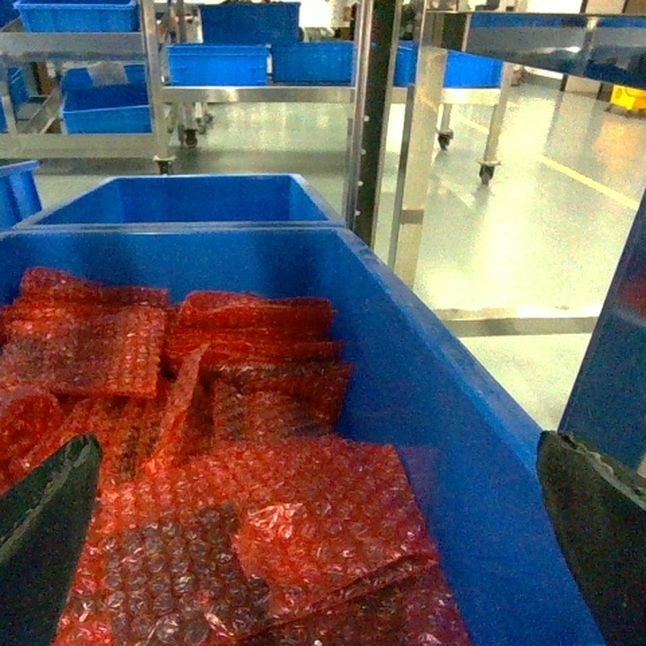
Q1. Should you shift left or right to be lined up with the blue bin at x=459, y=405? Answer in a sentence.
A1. Horizontally, the blue bin at x=459, y=405 is offset from the gripper to the right.

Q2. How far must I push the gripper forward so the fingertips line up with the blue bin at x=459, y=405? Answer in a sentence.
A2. For the fingertips to be even with the blue bin at x=459, y=405, the arm must advance 0.11 m.

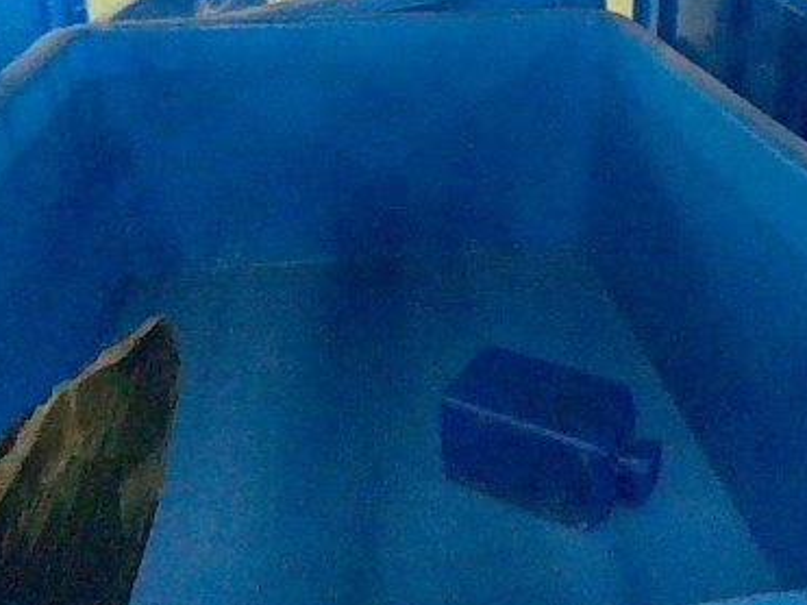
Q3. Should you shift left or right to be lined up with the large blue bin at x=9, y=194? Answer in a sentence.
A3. Horizontally, the large blue bin at x=9, y=194 is offset from the gripper to the left.

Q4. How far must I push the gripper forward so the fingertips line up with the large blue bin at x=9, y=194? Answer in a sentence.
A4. For the fingertips to be even with the large blue bin at x=9, y=194, the arm must advance 0.24 m.

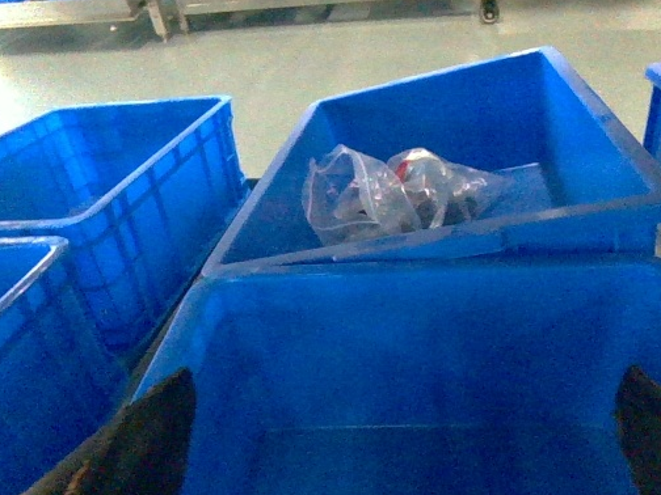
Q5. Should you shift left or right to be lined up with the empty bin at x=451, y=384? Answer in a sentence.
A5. Horizontally, the empty bin at x=451, y=384 is offset from the gripper to the right.

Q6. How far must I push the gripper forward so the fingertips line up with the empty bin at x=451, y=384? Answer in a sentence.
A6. For the fingertips to be even with the empty bin at x=451, y=384, the arm must advance 0.24 m.

